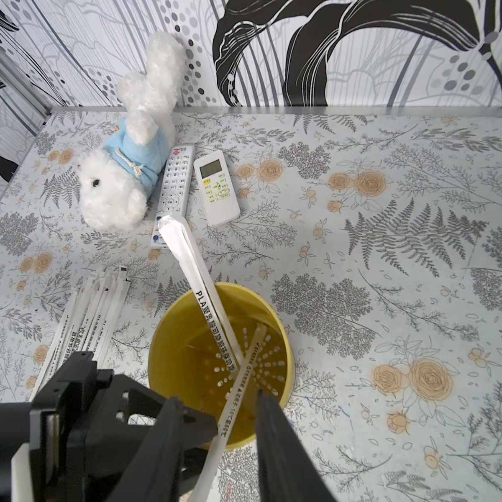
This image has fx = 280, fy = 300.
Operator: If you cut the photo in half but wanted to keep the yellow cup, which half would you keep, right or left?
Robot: Left
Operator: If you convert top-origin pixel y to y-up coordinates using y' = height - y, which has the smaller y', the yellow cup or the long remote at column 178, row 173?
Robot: The yellow cup
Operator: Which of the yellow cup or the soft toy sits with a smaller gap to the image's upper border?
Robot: The soft toy
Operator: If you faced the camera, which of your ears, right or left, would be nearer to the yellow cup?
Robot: Right
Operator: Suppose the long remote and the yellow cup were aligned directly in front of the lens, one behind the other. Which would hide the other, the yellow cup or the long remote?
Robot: The yellow cup
